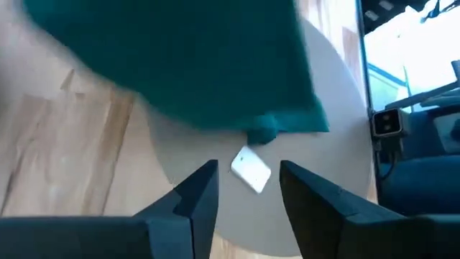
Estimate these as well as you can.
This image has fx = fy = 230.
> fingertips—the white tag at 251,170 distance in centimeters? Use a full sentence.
From the end effector fingertips to the white tag at 251,170 it is 17.5 centimetres.
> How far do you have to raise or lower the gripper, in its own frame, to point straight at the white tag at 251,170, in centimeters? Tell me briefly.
It's 8.5 centimetres down.
